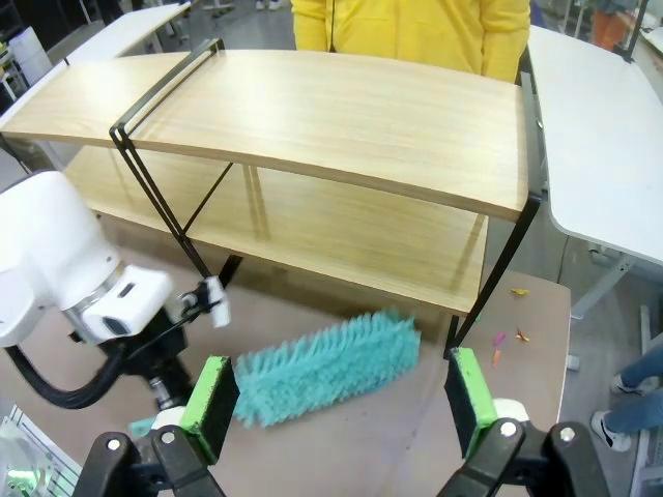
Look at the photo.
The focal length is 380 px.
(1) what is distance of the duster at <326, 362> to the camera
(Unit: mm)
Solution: Roughly 483 mm
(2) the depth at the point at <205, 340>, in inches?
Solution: Roughly 23.3 in
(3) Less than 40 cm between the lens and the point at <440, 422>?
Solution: No
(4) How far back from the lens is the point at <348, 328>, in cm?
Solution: Roughly 51.7 cm
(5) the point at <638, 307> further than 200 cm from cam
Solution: No
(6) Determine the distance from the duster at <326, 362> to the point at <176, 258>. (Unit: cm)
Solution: Roughly 38.5 cm
